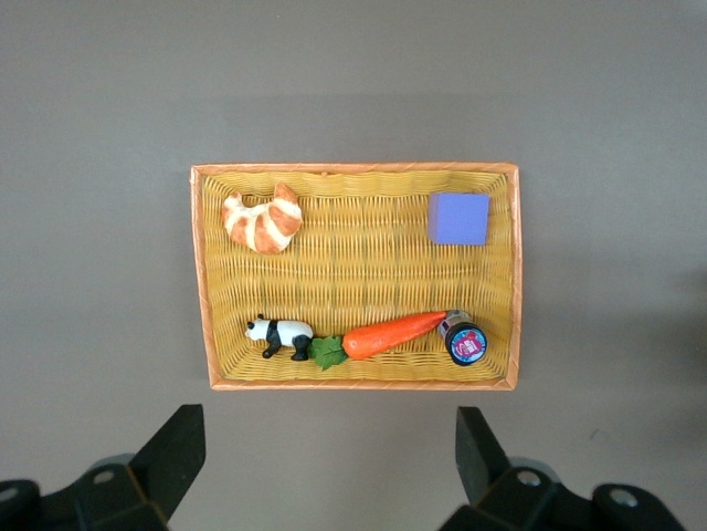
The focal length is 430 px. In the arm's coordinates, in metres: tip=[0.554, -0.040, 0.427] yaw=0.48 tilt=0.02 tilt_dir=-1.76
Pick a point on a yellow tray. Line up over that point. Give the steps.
Yellow tray: at (354, 168)
Spot straight below the gripper: (353, 283)
Offset right in the image ≈ 0.004 m
Offset up in the image ≈ 0.147 m
Image right, in the arm's axes = (cos(yaw), sin(yaw)) = (cos(0.48), sin(0.48)) = (0.887, 0.462)
Image up, in the arm's axes = (-sin(yaw), cos(yaw)) = (-0.462, 0.887)
Move = offset right × image right + offset up × image up = 0.004 × (0.887, 0.462) + 0.147 × (-0.462, 0.887) = (-0.064, 0.132) m
New position = tip + move = (0.554, -0.040) + (-0.064, 0.132) = (0.490, 0.092) m
Length of the move = √((-0.064)² + 0.132²) = 0.147 m
Lined up before moving (within 0.02 m)? 0.147 ≥ 0.02, so no
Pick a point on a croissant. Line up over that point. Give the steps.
Croissant: at (263, 219)
Spot straight below the gripper: (353, 283)
Offset right in the image ≈ -0.109 m
Offset up in the image ≈ 0.089 m
Image right, in the arm's axes = (cos(yaw), sin(yaw)) = (cos(0.48), sin(0.48)) = (0.887, 0.462)
Image up, in the arm's axes = (-sin(yaw), cos(yaw)) = (-0.462, 0.887)
Move = offset right × image right + offset up × image up = -0.109 × (0.887, 0.462) + 0.089 × (-0.462, 0.887) = (-0.138, 0.029) m
New position = tip + move = (0.554, -0.040) + (-0.138, 0.029) = (0.416, -0.011) m
Length of the move = √((-0.138)² + 0.029²) = 0.141 m
Lined up before moving (within 0.02 m)? 0.141 ≥ 0.02, so no
